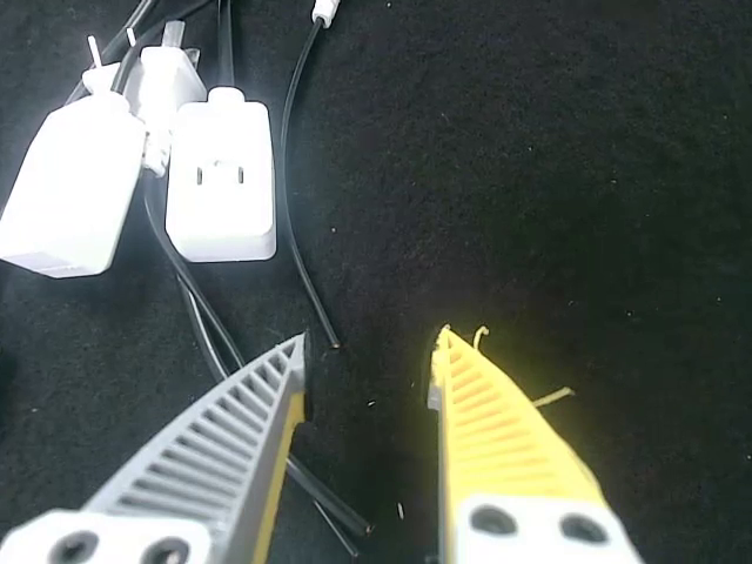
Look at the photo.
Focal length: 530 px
Operator: Going left to right through the image, is the white block at x=71, y=194 the first of the white socket at x=221, y=181 and the white block at x=71, y=194 you would count?
Robot: Yes
Operator: Counting items across the picture from one side, which side, right or left, should you count from for the white socket at x=221, y=181 to be counted after the white block at x=71, y=194?
Robot: Left
